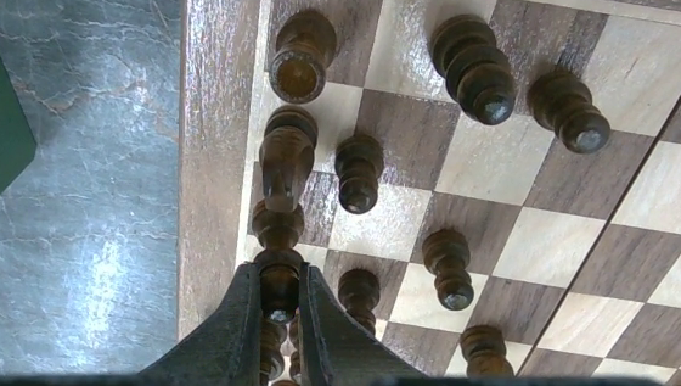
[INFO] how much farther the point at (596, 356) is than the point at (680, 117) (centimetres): 5.4
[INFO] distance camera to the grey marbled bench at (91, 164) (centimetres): 20.1
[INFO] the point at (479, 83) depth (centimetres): 11.8
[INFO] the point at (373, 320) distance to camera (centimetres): 18.1
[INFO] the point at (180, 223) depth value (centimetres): 18.7
